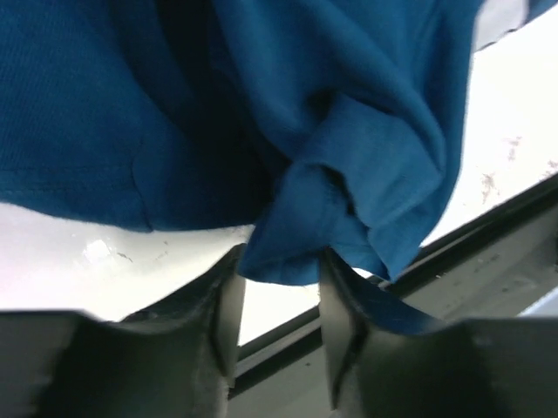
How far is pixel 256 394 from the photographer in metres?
0.204

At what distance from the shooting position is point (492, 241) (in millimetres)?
263

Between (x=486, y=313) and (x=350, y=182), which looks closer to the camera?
(x=350, y=182)

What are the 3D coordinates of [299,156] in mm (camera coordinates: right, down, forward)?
(5, -16, 104)

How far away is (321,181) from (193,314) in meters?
0.058

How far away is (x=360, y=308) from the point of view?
3.15 inches

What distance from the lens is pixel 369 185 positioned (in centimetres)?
11.6

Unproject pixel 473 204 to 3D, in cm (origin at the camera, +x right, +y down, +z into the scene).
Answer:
(13.1, -0.4, 23.4)

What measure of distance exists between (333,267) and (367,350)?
0.052 m

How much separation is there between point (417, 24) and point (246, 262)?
110 millimetres

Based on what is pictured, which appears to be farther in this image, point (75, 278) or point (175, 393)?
point (75, 278)

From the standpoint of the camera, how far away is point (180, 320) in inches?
2.81

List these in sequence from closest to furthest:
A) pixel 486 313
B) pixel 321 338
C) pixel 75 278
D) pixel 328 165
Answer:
pixel 328 165 < pixel 75 278 < pixel 321 338 < pixel 486 313

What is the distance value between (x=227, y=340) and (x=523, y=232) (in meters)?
0.278

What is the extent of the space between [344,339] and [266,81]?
71 millimetres

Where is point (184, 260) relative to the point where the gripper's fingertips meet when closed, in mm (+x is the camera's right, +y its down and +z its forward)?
(-42, 4, 1)

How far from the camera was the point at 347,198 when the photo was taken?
0.119m

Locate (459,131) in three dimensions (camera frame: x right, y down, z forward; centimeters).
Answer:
(7.8, -3.5, 15.1)

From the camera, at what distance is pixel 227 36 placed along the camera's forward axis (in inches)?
3.43

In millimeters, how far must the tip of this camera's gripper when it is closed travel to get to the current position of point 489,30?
153

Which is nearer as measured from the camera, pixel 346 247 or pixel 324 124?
pixel 324 124

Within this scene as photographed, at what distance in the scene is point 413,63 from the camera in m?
0.136

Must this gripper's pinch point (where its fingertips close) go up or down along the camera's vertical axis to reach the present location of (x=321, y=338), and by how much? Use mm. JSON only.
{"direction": "down", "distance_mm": 62}

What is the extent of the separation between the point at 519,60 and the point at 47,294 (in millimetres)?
266

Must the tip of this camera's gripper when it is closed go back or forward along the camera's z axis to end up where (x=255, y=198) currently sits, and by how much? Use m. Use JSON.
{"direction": "back", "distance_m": 0.024}

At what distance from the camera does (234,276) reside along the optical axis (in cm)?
11.4

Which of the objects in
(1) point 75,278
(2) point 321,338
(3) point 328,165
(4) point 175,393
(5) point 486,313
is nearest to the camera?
(4) point 175,393
